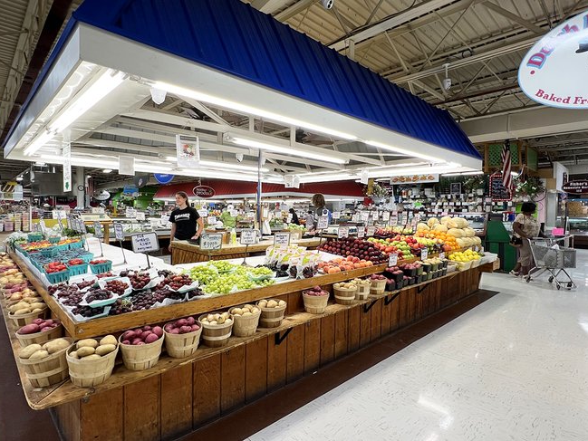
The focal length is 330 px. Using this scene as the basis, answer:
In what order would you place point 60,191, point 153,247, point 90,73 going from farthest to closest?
point 60,191
point 153,247
point 90,73

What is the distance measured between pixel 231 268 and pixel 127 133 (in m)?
2.85

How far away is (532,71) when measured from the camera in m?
3.34

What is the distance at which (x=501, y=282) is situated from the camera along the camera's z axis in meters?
7.63

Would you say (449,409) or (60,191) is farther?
(60,191)

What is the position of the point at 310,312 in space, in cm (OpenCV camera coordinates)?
(17, 96, 341)

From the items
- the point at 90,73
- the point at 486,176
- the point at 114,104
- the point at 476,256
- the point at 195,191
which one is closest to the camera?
the point at 90,73

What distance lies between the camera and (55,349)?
208cm

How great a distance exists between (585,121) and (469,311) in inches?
196

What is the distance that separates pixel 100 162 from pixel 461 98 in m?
7.63

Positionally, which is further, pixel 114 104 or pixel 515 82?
pixel 515 82

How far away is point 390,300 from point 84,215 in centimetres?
1093

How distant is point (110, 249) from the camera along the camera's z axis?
540 centimetres

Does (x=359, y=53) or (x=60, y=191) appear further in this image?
(x=60, y=191)

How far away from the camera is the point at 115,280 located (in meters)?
2.58

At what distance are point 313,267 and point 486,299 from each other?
4497mm

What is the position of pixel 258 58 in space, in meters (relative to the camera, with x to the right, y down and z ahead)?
(-0.29, -1.33, 2.69)

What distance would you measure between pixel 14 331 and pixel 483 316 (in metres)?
5.98

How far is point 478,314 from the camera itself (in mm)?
5352

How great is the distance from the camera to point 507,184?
403 inches

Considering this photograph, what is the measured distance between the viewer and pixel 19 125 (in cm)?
389

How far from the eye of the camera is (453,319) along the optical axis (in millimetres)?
5132

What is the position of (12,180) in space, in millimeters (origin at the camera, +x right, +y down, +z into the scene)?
(-22406, -3179, 27002)
